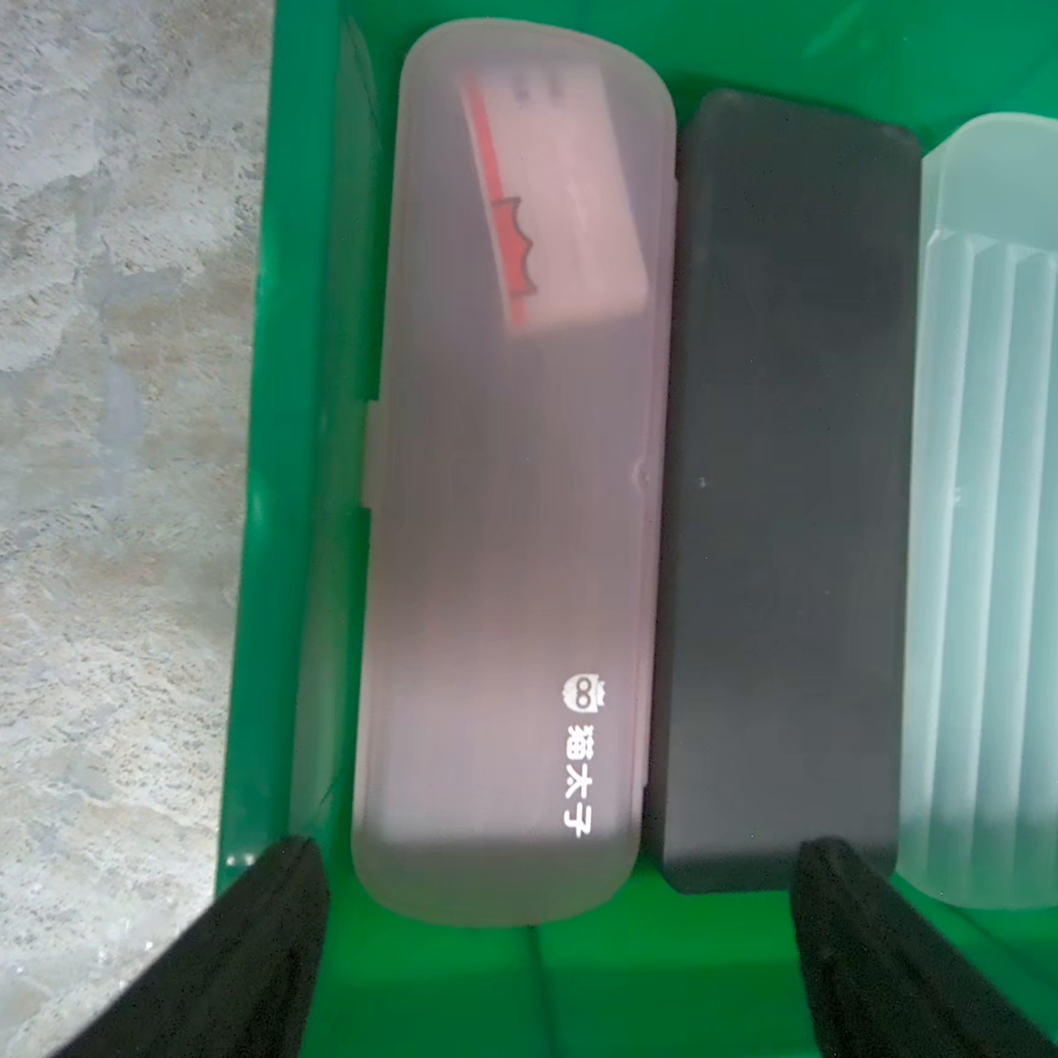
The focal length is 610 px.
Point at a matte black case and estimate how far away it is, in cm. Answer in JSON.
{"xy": [790, 392], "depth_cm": 16.0}
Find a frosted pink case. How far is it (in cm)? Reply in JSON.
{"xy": [512, 430], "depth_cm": 15.4}
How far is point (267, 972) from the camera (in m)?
0.08
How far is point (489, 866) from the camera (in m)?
0.15
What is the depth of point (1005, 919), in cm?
16.9
